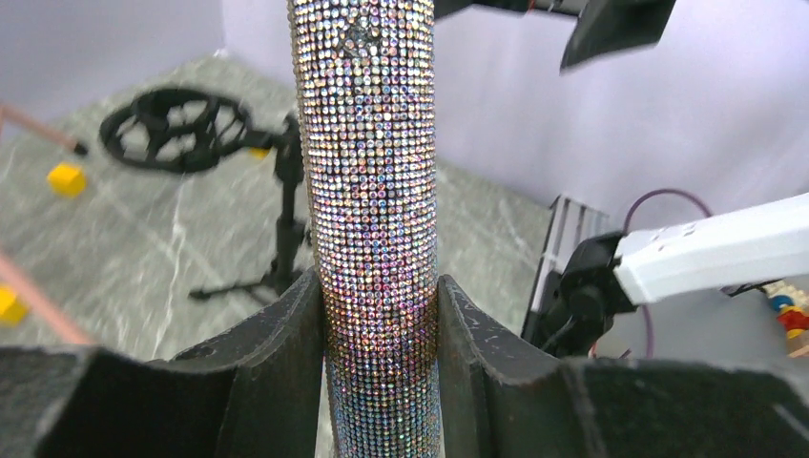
[request] would the yellow cube at (66, 176) be more than 0.02 metres across
Answer yes or no.
[reply] yes
[request] Which has the lower depth value, the yellow cube at (66, 176) or the glittery microphone?
[reply] Comparing the yellow cube at (66, 176) with the glittery microphone, the nearer to the camera is the glittery microphone.
[request] What's the 3D distance the yellow cube at (66, 176) to the glittery microphone at (361, 38) in m? No need to be exact.
[reply] The actual distance between the yellow cube at (66, 176) and the glittery microphone at (361, 38) is close to 0.55 metres.
